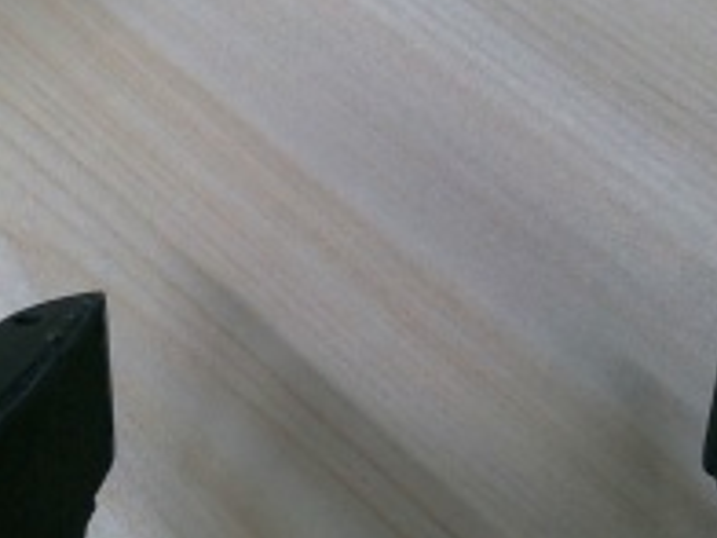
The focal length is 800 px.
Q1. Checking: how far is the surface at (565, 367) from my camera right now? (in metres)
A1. 0.119 meters

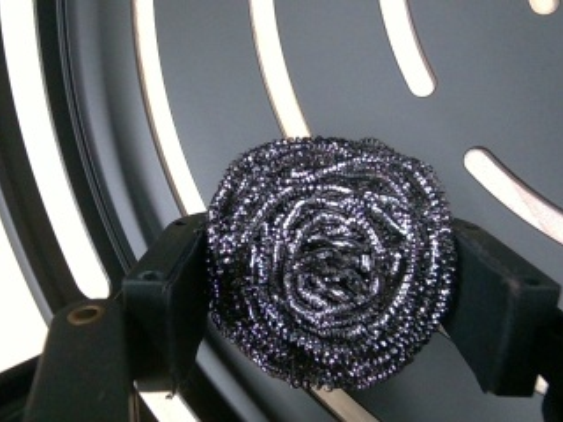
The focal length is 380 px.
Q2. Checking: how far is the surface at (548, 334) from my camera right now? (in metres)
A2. 0.064 meters

